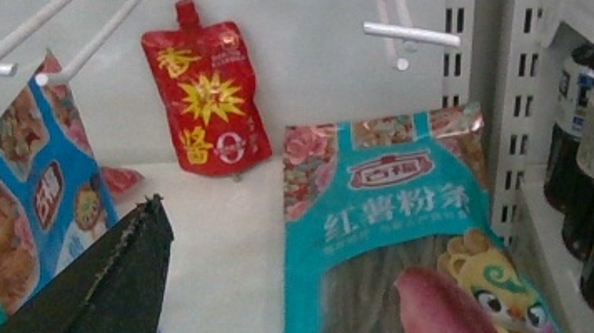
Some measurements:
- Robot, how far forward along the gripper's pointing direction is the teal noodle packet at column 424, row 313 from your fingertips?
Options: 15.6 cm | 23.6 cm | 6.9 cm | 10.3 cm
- 23.6 cm
